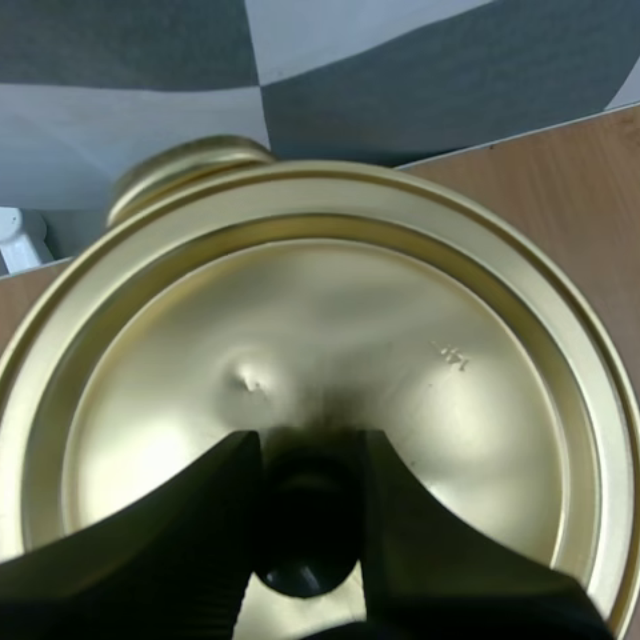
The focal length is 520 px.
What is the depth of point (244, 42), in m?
0.139
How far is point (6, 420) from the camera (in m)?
0.133
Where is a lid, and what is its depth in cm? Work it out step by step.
Pixel: (310, 299)
Edges: (11, 343), (637, 408)
Span in the image = √((637 - 11)² + (408 - 343)²) = 629 px
Actual span ≈ 16.7 cm
Depth = focal length · actual span / span in the image = 520 · 16.7 / 629 = 13.8 cm
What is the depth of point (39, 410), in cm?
13.4
